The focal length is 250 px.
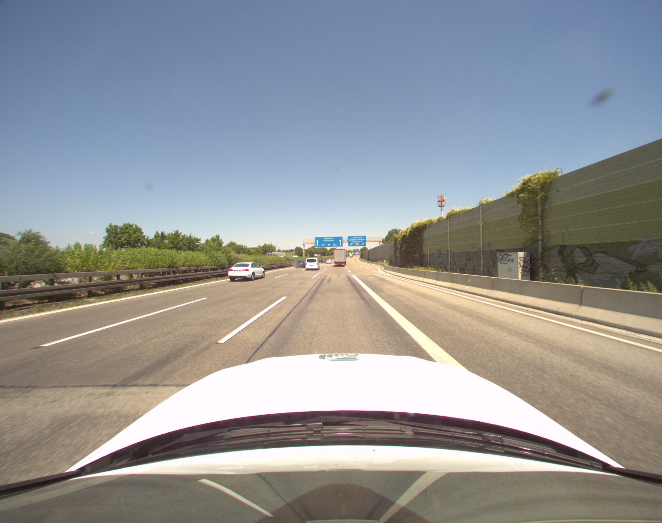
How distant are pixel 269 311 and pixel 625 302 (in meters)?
8.73

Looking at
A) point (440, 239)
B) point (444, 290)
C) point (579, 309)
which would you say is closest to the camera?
point (579, 309)

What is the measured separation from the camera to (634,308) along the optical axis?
5.33 metres

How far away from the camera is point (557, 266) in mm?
9378

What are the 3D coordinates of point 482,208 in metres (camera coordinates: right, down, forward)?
(8.24, -2.85, 13.91)

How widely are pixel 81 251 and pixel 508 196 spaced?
1948 centimetres

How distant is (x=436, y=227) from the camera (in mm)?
20274

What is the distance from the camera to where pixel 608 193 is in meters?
7.54

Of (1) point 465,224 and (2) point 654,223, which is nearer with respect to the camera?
(2) point 654,223

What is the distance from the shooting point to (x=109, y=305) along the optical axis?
935 centimetres

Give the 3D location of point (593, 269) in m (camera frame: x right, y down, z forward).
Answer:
(8.40, 0.31, 8.06)

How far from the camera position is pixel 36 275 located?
336 inches

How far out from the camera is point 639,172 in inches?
266

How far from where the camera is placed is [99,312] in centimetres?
786

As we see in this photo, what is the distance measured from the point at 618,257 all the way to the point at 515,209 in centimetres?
470

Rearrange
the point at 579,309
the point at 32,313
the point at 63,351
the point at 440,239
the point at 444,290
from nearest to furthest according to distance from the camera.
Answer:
the point at 63,351 → the point at 579,309 → the point at 32,313 → the point at 444,290 → the point at 440,239

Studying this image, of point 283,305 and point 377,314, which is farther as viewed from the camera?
point 283,305

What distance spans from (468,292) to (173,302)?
41.4ft

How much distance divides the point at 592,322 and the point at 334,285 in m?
11.8

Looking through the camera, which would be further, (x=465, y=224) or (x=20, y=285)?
(x=465, y=224)

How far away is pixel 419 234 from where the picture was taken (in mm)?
23829

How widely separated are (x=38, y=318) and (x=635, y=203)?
56.9 feet

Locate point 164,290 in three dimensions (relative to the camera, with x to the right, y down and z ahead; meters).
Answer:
(-9.37, 1.67, 13.53)
